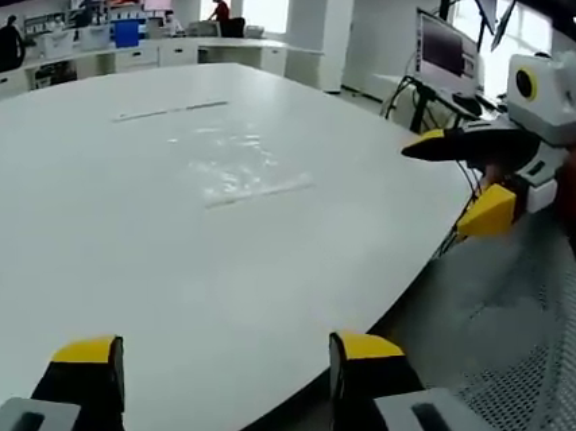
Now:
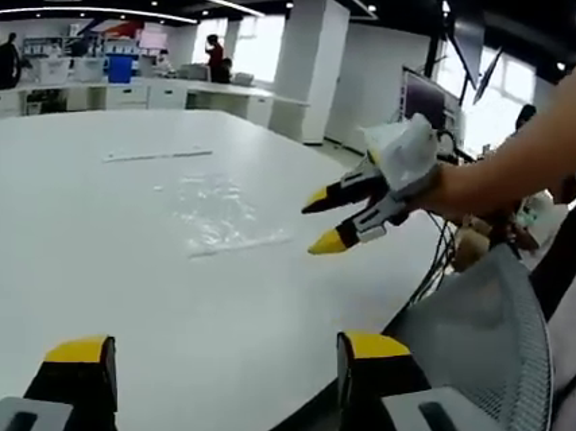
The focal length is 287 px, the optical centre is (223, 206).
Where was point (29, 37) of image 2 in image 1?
[29, 17]
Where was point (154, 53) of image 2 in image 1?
[160, 14]
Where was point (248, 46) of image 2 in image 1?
[256, 0]
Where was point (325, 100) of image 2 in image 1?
[340, 48]
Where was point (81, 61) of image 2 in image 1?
[86, 31]
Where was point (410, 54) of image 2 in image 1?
[423, 1]
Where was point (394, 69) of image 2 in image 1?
[408, 12]
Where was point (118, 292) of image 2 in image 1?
[133, 251]
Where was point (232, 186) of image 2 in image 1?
[249, 134]
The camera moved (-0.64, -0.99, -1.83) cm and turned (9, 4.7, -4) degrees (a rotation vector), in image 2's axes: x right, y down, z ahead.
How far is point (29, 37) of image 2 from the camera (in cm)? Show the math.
Same point in image 1: (29, 17)
Lens distortion: too large to triangulate
Depth by eye ≈ 454.7 cm
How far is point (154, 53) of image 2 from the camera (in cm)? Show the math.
Same point in image 1: (160, 14)
Lens distortion: too large to triangulate
Depth by eye ≈ 487.9 cm
